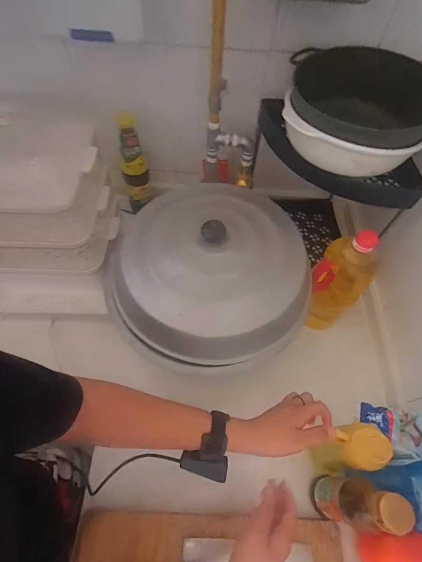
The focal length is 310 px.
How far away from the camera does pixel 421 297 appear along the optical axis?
25.07 inches

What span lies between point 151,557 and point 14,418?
338 millimetres

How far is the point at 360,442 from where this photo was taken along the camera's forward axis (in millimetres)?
448

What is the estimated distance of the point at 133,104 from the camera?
63.5cm

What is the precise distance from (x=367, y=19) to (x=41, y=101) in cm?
61.8

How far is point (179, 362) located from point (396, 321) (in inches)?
19.81

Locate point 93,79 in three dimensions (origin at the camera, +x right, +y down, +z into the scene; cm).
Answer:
(-21.6, -37.1, 56.6)

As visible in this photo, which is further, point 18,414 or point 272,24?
point 272,24

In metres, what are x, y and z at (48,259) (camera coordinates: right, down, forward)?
(-0.341, -0.045, 0.645)

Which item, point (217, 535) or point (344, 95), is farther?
point (344, 95)

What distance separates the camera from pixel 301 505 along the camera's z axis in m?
0.539

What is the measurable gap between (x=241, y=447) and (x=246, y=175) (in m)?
0.579

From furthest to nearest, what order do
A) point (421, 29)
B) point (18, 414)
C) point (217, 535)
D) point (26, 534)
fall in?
point (421, 29) > point (217, 535) > point (26, 534) > point (18, 414)

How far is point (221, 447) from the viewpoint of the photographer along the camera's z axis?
430 mm

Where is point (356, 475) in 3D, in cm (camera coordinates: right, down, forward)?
(21.9, 29.3, 46.3)

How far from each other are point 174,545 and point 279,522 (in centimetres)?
21.0

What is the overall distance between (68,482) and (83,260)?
1.405 feet

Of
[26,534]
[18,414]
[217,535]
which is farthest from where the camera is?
[217,535]

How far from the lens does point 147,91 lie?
59.0cm

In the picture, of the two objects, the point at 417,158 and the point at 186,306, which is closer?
the point at 186,306

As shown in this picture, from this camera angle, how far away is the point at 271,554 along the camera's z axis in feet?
1.248

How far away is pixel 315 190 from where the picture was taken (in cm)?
84.1

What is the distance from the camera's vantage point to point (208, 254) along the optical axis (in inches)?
20.09
